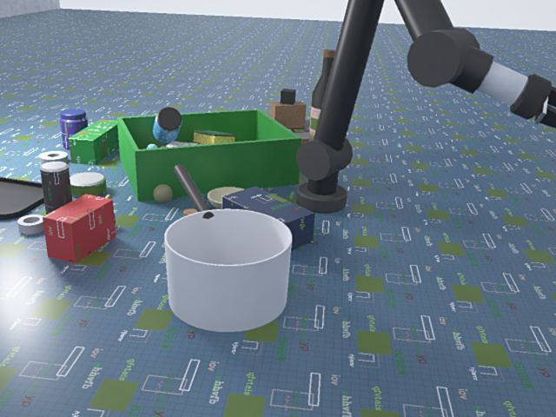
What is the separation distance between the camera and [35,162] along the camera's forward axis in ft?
4.893

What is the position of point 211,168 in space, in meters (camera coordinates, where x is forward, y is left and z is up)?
(1.321, 0.155, 0.092)

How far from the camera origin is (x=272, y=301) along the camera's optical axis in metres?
0.863

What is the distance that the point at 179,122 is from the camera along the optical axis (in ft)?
4.695

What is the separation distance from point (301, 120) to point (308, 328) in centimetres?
98.6

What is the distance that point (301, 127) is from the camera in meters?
1.750

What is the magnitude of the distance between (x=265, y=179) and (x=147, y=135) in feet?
1.232

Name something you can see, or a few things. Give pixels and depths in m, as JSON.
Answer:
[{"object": "can", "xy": [88, 184], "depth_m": 1.277}, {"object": "sponge", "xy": [212, 137], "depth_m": 1.460}, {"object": "cube", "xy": [287, 96], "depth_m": 1.708}, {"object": "jar", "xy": [167, 125], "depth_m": 1.420}]

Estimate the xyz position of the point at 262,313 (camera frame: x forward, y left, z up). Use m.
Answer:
(0.858, 0.023, -0.159)

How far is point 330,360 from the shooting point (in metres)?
0.800

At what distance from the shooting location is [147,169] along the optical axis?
1263 mm

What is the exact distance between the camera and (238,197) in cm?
116.0

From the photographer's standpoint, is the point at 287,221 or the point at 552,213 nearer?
the point at 287,221

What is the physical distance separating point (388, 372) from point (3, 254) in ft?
2.356

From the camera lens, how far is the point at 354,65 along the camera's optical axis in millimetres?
1133

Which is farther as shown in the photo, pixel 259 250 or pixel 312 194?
pixel 312 194

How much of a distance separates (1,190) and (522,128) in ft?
5.533

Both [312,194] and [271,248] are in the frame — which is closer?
[271,248]
